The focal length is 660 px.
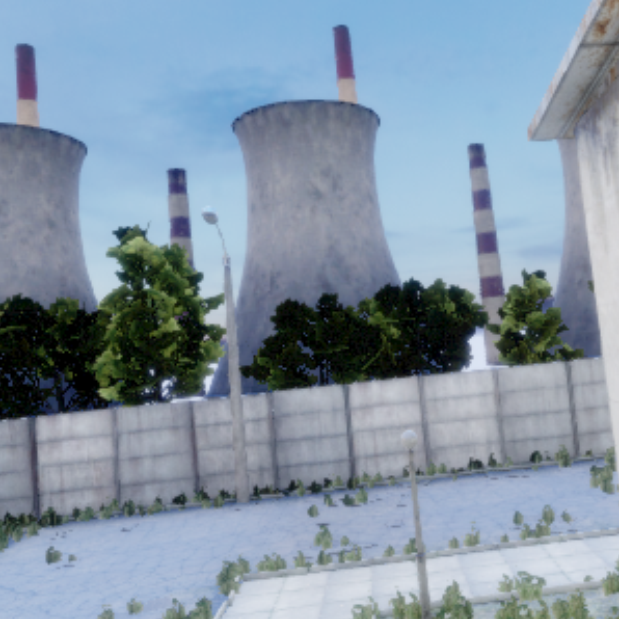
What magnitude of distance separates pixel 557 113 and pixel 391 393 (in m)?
18.0

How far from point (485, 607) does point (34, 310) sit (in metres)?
25.9

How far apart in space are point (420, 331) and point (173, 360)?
11974 mm

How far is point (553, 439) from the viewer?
25.0 m

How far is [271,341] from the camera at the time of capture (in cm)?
2897

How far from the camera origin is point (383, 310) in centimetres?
3140

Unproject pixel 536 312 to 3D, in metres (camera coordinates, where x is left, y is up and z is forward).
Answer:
(-10.76, -0.12, 29.92)

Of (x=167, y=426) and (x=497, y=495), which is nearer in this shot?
(x=497, y=495)

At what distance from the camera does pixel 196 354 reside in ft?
95.1

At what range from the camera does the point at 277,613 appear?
13891 millimetres

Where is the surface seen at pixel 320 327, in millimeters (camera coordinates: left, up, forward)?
(-687, -682, 28723)

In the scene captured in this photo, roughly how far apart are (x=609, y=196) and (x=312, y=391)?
18931 mm

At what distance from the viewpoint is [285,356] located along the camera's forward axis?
2827 centimetres

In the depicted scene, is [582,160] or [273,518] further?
[273,518]

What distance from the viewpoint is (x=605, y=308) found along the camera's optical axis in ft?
28.7

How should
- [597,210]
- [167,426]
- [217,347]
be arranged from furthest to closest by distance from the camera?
[217,347], [167,426], [597,210]

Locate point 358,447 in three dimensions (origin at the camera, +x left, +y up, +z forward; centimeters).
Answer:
(-205, -522, 2581)

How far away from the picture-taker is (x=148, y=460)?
87.4ft

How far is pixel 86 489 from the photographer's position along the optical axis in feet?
88.0

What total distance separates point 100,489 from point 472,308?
17808 millimetres

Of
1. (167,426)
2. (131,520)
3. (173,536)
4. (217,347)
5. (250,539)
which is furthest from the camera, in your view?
(217,347)

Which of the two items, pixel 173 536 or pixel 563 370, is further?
pixel 563 370

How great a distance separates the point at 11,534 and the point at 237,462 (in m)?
7.45
